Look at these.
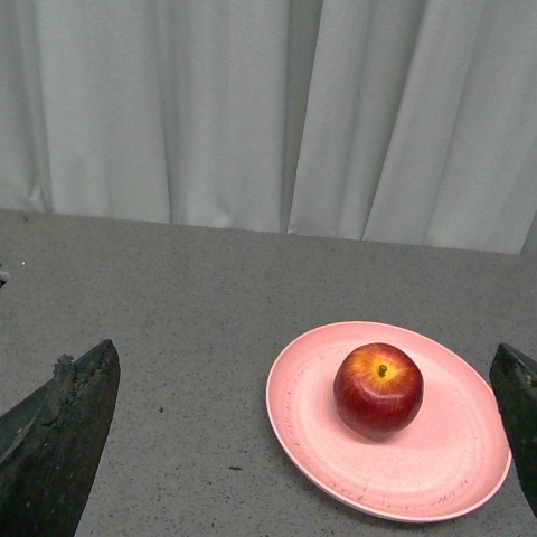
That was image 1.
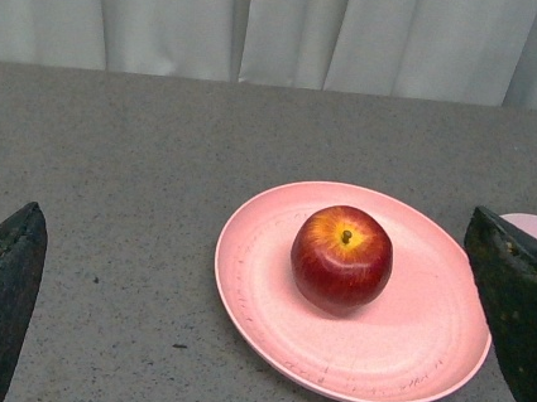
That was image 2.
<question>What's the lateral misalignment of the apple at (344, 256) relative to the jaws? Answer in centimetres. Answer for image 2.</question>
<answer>9.5 centimeters to the right</answer>
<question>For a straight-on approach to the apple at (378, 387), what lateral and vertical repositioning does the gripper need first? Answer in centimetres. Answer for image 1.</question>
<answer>9.1 centimeters to the right; 20.5 centimeters down</answer>
